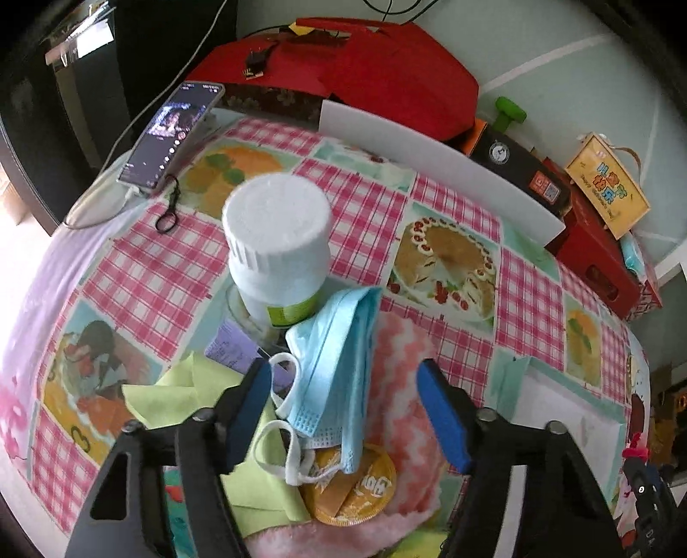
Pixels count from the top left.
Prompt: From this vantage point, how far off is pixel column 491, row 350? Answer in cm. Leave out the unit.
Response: 21.0

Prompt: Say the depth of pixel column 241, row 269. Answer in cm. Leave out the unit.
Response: 12.3

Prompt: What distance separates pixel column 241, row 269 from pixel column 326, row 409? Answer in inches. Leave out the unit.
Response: 3.0

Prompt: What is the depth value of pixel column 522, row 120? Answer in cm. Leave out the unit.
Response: 36.3

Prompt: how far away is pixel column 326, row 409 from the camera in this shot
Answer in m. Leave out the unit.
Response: 0.106

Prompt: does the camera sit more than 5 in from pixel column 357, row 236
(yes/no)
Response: yes

